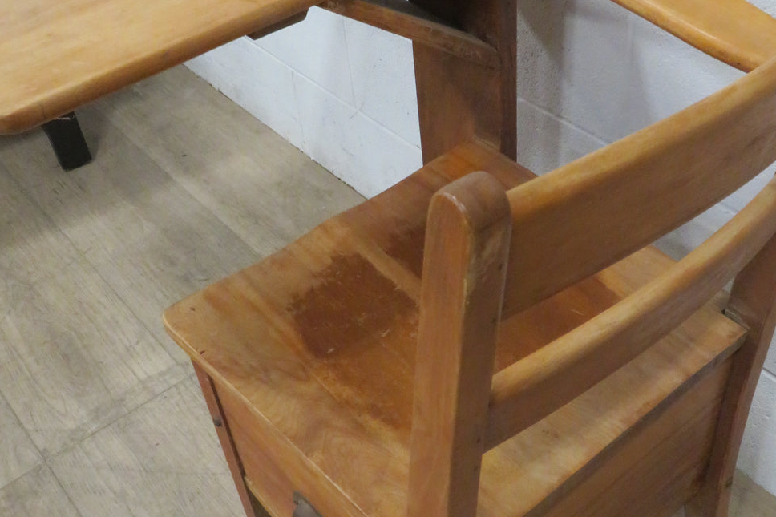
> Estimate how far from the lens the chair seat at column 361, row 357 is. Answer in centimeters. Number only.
102.8
